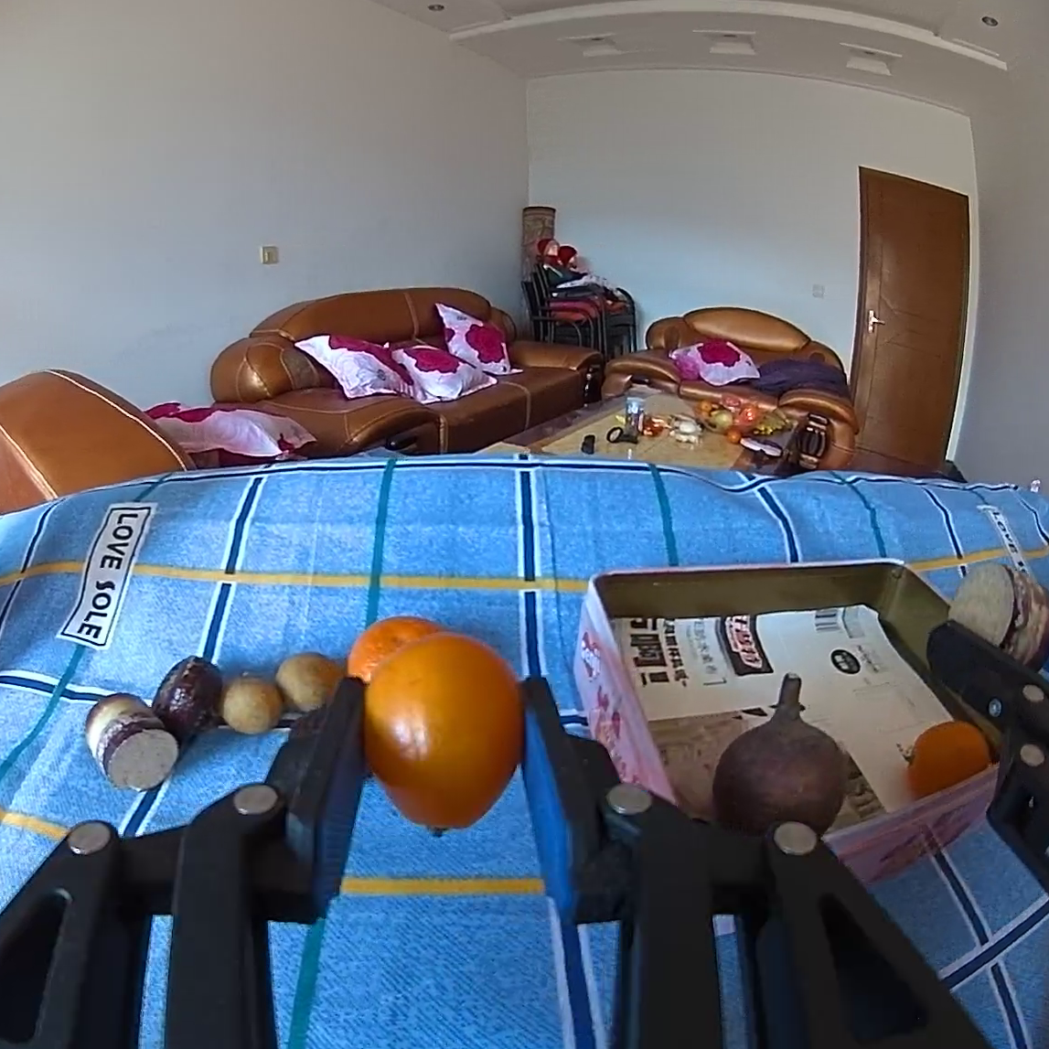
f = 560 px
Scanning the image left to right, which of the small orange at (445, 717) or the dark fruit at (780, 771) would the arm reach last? The dark fruit
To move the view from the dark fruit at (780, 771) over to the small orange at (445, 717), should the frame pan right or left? Left
